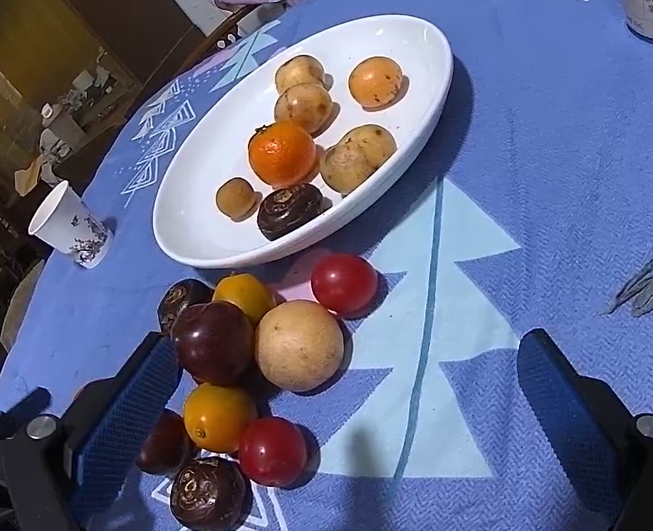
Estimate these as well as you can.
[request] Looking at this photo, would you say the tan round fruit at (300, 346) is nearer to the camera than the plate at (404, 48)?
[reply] yes
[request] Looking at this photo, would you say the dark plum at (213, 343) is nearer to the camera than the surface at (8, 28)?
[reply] yes
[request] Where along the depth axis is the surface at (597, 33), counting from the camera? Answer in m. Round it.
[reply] 0.23 metres
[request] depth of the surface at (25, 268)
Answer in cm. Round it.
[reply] 179 centimetres
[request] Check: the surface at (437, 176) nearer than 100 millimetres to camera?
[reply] no
